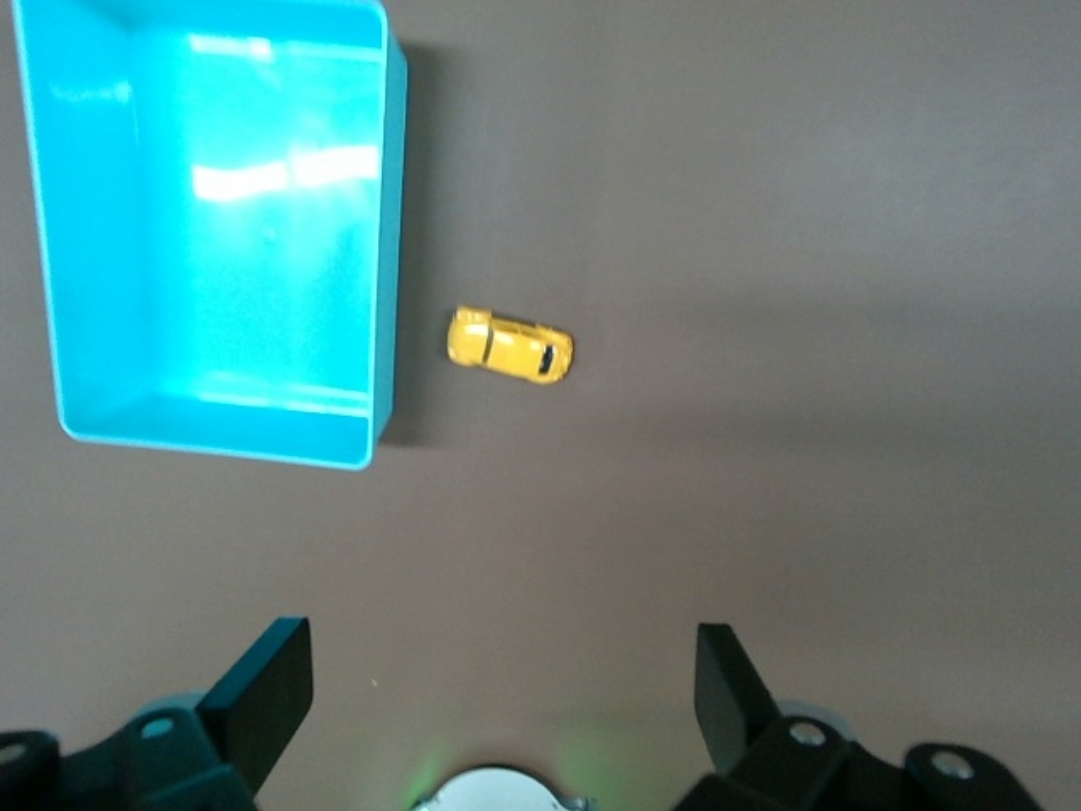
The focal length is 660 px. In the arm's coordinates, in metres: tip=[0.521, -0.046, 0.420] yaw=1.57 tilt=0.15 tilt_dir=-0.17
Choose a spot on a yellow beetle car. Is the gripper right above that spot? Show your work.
Yellow beetle car: at (534, 353)
Going straight down, the gripper lands at: (545, 374)
Error right in the picture ~ -0.008 m
Error up in the picture ~ 0.019 m
Picture right, in the arm's axes = (cos(yaw), sin(yaw)) = (cos(1.57), sin(1.57)) = (0.001, 1.000)
Picture up, in the arm's axes = (-sin(yaw), cos(yaw)) = (-1.000, 0.001)
Move = error right * picture right + error up * picture up = -0.008 * (0.001, 1.000) + 0.019 * (-1.000, 0.001) = (-0.019, -0.008) m
New position = tip + move = (0.521, -0.046) + (-0.019, -0.008) = (0.502, -0.054) m
Distance to move = sqrt((-0.019)**2 + (-0.008)**2) = 0.021 m
Lined up (within 0.02 m)? 0.021 >= 0.02, so no
